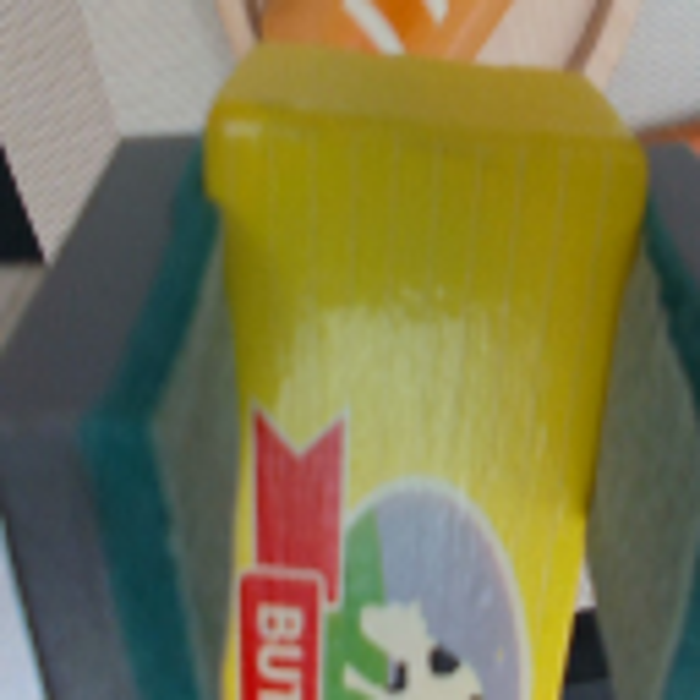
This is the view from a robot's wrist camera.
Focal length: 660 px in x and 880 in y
Camera distance of pixel (73,51)? Give it in millimeters.
207
What distance separates pixel (150,84) from the camera? Give it in millimeters.
211
Could you estimate how far pixel (172,62) is from the camera? Give it in millimeters.
209
Estimate depth: pixel (205,41). Give it in millimeters.
207
What's the depth of pixel (73,128) in this frame? Give it in millimeters.
214
Please tell me the depth of pixel (210,73) as seen from the camera. Give it in millimeters.
210
What distance is there between pixel (172,62) and pixel (73,128)? Give it in millimeters.
36
